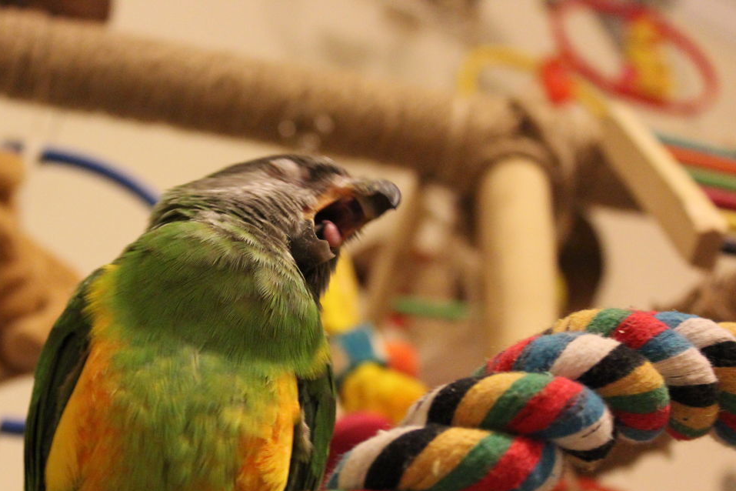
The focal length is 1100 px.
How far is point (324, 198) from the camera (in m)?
0.453
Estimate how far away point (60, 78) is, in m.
0.669
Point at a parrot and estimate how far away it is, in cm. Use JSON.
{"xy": [189, 375], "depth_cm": 38.3}
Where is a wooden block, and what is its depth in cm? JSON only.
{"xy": [663, 186], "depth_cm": 52.7}
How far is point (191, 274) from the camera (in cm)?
40.0
